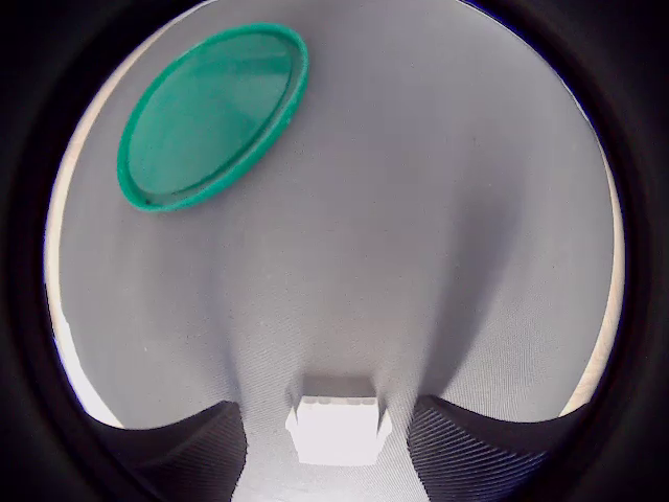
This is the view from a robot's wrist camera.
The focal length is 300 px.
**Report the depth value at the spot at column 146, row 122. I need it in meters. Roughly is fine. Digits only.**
0.08

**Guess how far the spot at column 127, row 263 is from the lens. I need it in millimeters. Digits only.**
82

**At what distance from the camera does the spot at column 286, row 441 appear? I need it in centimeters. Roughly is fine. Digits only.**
8

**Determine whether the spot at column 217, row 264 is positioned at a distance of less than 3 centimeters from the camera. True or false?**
False

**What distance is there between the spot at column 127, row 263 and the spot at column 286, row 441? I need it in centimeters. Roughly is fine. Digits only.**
9

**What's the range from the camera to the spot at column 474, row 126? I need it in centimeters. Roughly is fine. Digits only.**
7

